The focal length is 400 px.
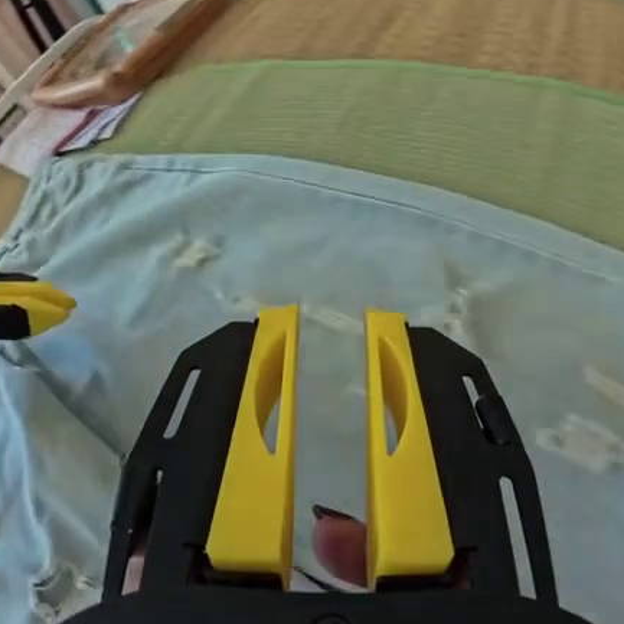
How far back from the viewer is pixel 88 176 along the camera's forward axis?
1.433 ft

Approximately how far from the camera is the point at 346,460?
0.211 meters

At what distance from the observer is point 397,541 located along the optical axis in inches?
2.37

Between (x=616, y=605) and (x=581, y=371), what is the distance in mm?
127

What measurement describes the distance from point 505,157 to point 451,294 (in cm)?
12.5

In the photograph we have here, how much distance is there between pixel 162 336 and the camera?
0.293m

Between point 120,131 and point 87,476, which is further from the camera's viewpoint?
point 120,131

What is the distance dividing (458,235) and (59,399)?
33.4 centimetres

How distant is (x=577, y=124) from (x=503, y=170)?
8.6 centimetres

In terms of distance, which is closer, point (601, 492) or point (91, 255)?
point (601, 492)

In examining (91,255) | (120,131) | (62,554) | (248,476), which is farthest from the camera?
(120,131)

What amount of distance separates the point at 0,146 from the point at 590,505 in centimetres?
101.3

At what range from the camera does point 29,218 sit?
0.458 m

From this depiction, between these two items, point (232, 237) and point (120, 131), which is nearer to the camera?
point (232, 237)

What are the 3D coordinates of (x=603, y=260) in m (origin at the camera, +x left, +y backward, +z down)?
(-0.180, -0.210, -0.033)

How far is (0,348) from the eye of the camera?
34.6 centimetres

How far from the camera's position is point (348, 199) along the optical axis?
0.972 ft

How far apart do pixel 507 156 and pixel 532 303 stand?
126 mm

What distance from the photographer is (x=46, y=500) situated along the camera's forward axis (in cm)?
25.0

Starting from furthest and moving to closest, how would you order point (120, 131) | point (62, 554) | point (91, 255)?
point (120, 131) > point (91, 255) > point (62, 554)

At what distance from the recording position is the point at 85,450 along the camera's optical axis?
25.2 cm

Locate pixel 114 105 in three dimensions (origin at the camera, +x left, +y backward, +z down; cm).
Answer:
(30.5, -53.5, -31.4)

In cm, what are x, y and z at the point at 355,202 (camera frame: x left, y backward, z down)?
(-3.2, -29.2, -8.1)
